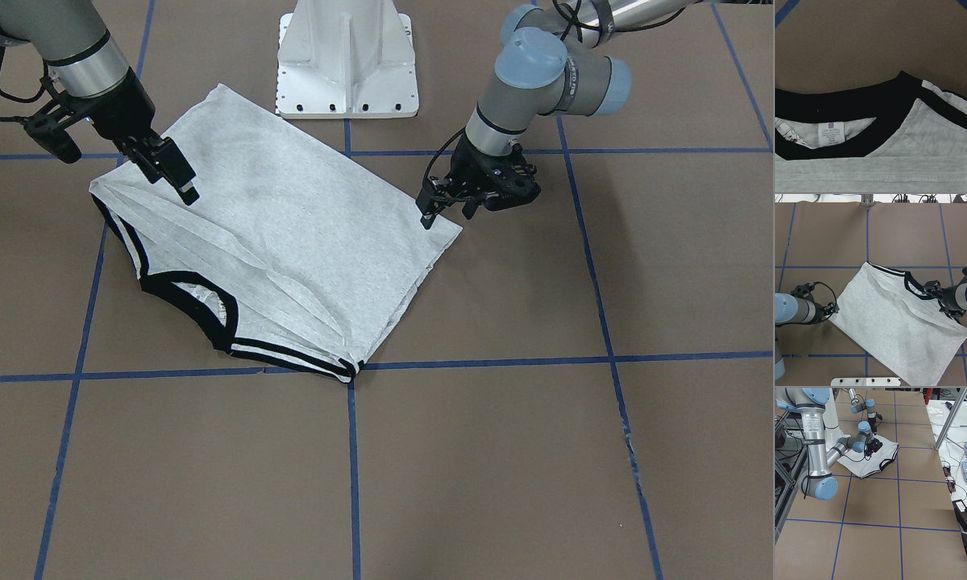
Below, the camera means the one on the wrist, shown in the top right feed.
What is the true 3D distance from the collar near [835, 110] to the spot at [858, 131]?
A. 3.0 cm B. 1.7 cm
A.
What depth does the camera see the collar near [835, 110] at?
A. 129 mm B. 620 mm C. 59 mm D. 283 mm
D.
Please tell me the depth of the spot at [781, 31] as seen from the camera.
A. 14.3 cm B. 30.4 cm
B.
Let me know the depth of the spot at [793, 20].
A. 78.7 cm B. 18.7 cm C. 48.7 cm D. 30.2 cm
D.
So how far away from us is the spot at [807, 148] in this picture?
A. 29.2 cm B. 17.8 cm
A.
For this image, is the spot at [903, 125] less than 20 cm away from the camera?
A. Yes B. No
B.
